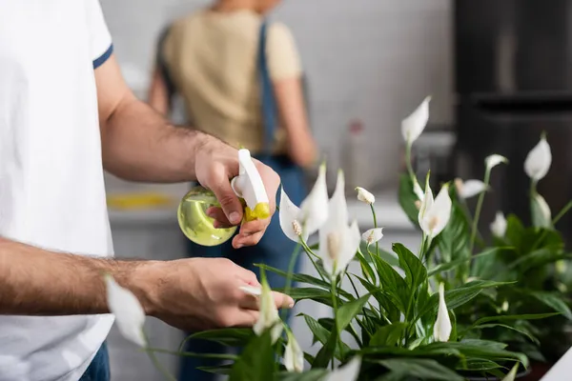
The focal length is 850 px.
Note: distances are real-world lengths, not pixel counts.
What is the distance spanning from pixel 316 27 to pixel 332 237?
2.68m

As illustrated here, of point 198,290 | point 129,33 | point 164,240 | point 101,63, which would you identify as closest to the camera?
point 198,290

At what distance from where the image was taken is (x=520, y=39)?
2.48m

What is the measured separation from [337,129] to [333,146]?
0.07 metres

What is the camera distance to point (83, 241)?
1.15 metres

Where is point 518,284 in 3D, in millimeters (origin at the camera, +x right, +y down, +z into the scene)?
(300, 121, 1103)

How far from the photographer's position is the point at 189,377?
2.52 m

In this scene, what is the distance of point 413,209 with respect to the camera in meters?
1.12

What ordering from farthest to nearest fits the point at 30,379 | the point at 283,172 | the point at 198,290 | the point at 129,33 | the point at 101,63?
1. the point at 129,33
2. the point at 283,172
3. the point at 101,63
4. the point at 30,379
5. the point at 198,290

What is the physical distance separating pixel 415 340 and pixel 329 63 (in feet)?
8.23

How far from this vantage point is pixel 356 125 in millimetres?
3107

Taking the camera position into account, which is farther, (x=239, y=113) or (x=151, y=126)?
(x=239, y=113)

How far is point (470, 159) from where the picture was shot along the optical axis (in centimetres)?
256

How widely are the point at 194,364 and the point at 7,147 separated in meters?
1.54

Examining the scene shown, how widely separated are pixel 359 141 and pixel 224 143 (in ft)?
7.03

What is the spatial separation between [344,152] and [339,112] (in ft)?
0.56

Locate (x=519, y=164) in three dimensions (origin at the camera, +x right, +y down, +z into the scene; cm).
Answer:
(69, -8, 251)

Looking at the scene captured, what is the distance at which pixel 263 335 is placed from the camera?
1.89 ft

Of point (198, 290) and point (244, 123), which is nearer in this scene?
point (198, 290)

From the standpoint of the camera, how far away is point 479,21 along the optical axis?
2516mm

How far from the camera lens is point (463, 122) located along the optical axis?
8.41 feet

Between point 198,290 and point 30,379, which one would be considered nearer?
point 198,290

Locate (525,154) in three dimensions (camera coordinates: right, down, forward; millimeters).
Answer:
(700, -104, 2492)
